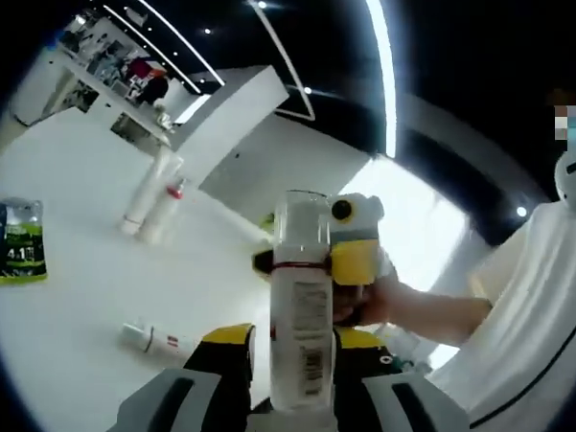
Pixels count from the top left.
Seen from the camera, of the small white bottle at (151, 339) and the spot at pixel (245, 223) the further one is the spot at pixel (245, 223).
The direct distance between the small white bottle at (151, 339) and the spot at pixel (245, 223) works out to 4 feet.
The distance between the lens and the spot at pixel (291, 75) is 8 feet.
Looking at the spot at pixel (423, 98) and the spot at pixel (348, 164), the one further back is the spot at pixel (348, 164).
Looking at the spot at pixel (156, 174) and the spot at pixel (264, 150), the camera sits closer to the spot at pixel (156, 174).
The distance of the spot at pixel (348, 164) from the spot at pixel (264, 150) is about 5 feet.
